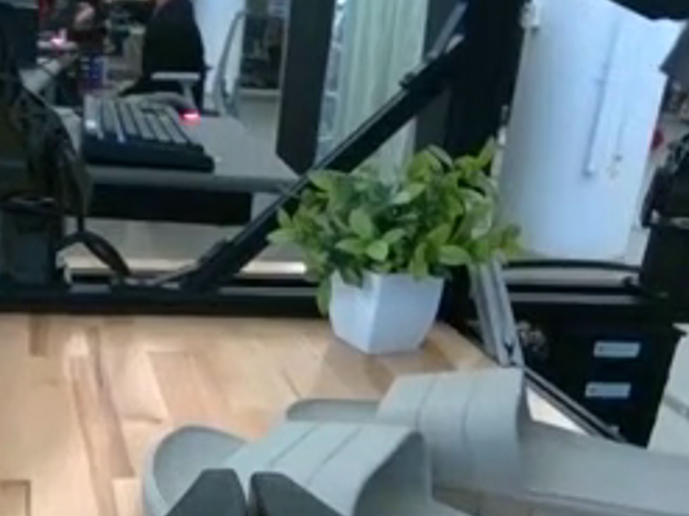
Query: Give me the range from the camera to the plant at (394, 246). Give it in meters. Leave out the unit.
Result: 0.679
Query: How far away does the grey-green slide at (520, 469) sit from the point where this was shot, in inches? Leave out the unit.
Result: 18.9
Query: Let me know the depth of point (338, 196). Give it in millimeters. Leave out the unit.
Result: 697
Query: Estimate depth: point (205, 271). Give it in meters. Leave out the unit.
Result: 0.754
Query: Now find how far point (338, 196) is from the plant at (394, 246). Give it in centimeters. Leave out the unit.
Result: 5.8
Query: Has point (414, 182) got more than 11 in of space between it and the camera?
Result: yes
